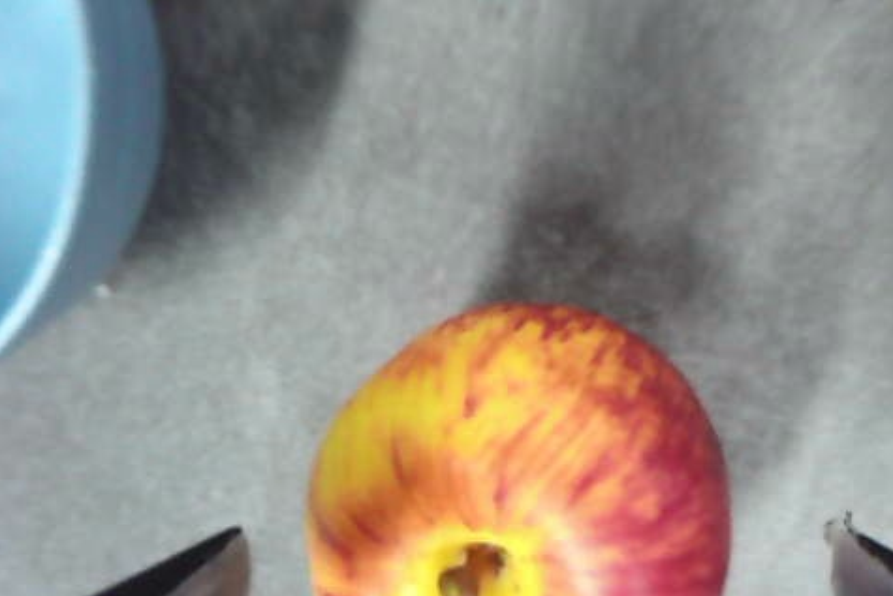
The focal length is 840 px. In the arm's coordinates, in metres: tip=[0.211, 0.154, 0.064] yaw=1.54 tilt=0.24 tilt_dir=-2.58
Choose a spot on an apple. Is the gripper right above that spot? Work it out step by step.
Apple: pixel (519, 497)
Where the gripper would land: (551, 550)
Offset right in the image ≈ -0.003 m
Offset up in the image ≈ 0.013 m
Image right, in the arm's axes = (cos(yaw), sin(yaw)) = (cos(1.54), sin(1.54)) = (0.031, 1.000)
Image up, in the arm's axes = (-sin(yaw), cos(yaw)) = (-1.000, 0.031)
Move = offset right × image right + offset up × image up = -0.003 × (0.031, 1.000) + 0.013 × (-1.000, 0.031) = (-0.013, -0.003) m
Goal = tip + move = (0.211, 0.154) + (-0.013, -0.003) = (0.198, 0.151) m
Distance to move = √((-0.013)² + (-0.003)²) = 0.013 m
Lined up (within 0.02 m)? 0.013 < 0.02, so yes
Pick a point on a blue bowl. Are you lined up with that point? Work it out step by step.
Blue bowl: pixel (51, 61)
Where the gripper would land: (551, 550)
Offset right in the image ≈ -0.120 m
Offset up in the image ≈ 0.085 m
Image right, in the arm's axes = (cos(yaw), sin(yaw)) = (cos(1.54), sin(1.54)) = (0.031, 1.000)
Image up, in the arm's axes = (-sin(yaw), cos(yaw)) = (-1.000, 0.031)
Move = offset right × image right + offset up × image up = -0.120 × (0.031, 1.000) + 0.085 × (-1.000, 0.031) = (-0.089, -0.117) m
Goal = tip + move = (0.211, 0.154) + (-0.089, -0.117) = (0.122, 0.037) m
Distance to move = √((-0.089)² + (-0.117)²) = 0.147 m
Lined up (within 0.02 m)? 0.147 ≥ 0.02, so no
